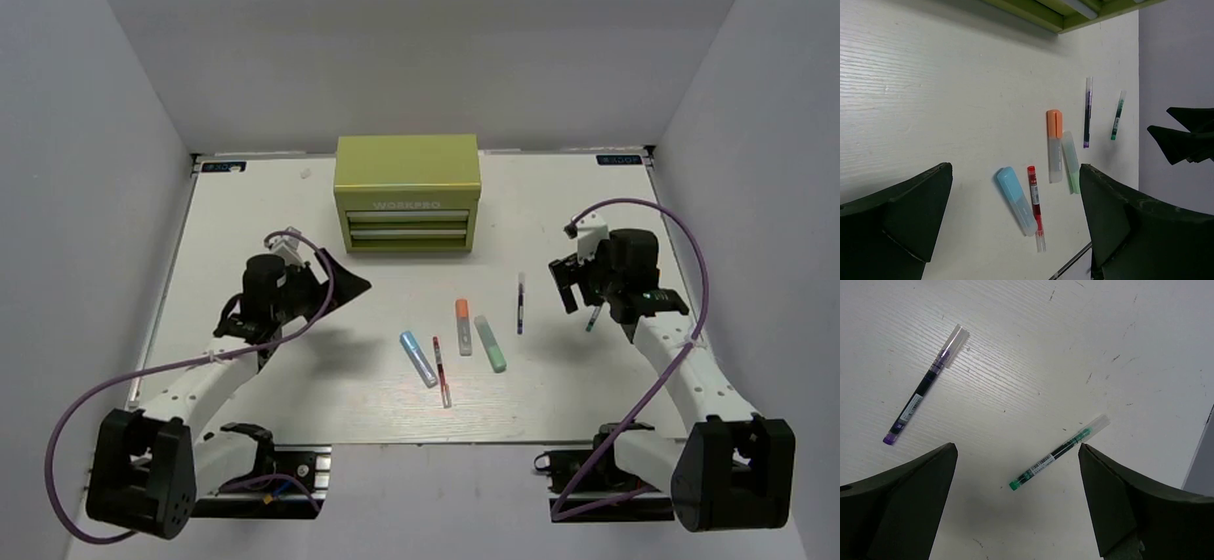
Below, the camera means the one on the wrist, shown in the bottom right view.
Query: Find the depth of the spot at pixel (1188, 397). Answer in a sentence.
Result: From the viewpoint of this photo, the spot at pixel (1188, 397) is 12.1 in away.
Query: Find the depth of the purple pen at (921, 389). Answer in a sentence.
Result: From the viewpoint of this photo, the purple pen at (921, 389) is 9.2 in away.
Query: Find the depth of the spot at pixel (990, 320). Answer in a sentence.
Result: From the viewpoint of this photo, the spot at pixel (990, 320) is 9.7 in away.
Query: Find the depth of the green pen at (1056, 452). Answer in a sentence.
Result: From the viewpoint of this photo, the green pen at (1056, 452) is 10.5 in away.
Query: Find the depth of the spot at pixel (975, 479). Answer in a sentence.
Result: From the viewpoint of this photo, the spot at pixel (975, 479) is 9.9 in away.
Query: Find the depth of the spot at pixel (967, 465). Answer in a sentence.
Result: From the viewpoint of this photo, the spot at pixel (967, 465) is 9.8 in away.
